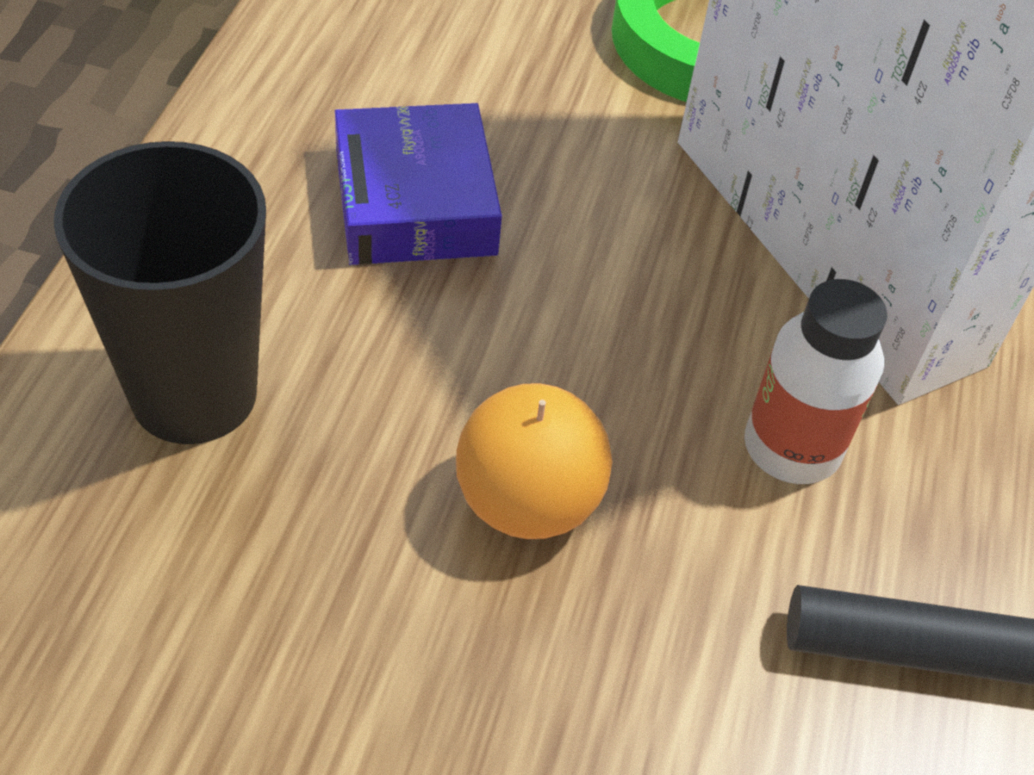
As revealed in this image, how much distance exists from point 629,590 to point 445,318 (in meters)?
0.156

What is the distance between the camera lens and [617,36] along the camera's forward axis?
74.3cm

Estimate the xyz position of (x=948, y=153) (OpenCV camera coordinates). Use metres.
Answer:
(0.164, -0.089, 0.527)

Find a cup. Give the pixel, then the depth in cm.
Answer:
(169, 237), 55.4 cm

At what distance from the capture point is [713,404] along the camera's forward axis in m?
0.605

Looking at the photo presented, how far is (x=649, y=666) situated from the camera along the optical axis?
52.5cm

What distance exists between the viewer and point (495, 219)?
0.629 metres

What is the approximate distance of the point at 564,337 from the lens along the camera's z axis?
622 mm

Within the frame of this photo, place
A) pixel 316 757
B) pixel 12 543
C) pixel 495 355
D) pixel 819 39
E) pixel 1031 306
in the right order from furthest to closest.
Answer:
pixel 1031 306 → pixel 495 355 → pixel 819 39 → pixel 12 543 → pixel 316 757

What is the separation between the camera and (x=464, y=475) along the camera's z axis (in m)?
0.531

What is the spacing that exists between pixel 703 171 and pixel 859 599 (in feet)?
0.840

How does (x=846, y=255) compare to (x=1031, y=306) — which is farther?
(x=1031, y=306)

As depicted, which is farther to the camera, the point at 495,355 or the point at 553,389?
the point at 495,355

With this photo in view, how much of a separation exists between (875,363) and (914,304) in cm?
5.5

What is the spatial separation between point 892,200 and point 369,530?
0.824ft

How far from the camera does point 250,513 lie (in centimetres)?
55.3

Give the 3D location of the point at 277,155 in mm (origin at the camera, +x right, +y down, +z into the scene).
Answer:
(-117, -114, 679)

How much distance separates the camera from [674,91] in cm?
72.5
